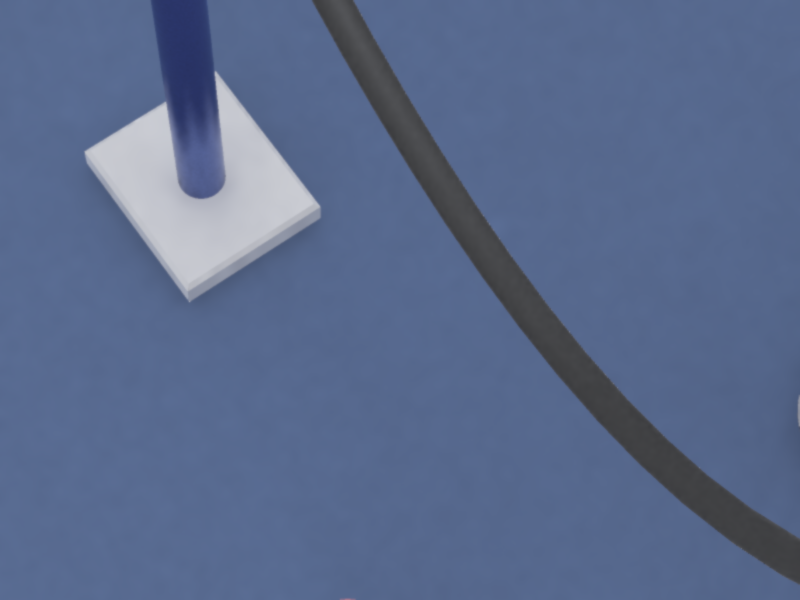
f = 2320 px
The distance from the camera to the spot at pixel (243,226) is 956 mm.
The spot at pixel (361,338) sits 954 mm from the camera.
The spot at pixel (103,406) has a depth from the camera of 940 mm.
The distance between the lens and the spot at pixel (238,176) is 964 mm.
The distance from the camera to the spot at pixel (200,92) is 875 mm.
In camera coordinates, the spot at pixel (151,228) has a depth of 954 mm.
